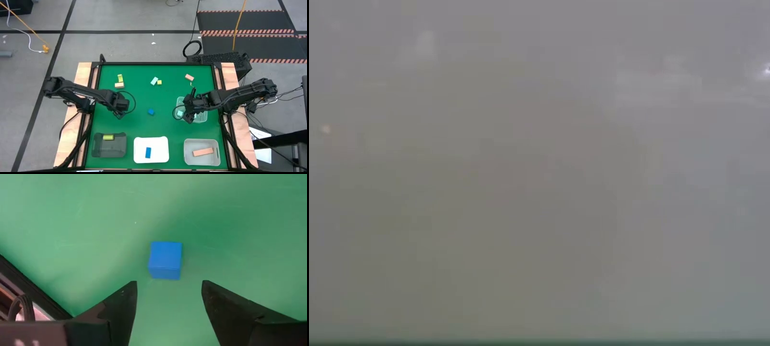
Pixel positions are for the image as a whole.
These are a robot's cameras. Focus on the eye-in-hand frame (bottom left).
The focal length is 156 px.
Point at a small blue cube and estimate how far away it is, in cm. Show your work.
Pixel: (165, 259)
Endpoints: (149, 259), (180, 261)
Apparent span = √((180 − 149)² + (261 − 259)²) = 31 px
Actual span ≈ 2.5 cm
Depth = focal length × actual span / apparent span = 156 × 2.5 / 31 = 12.6 cm
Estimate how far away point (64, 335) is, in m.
0.04
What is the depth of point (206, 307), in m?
0.10
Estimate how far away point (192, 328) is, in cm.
16.7
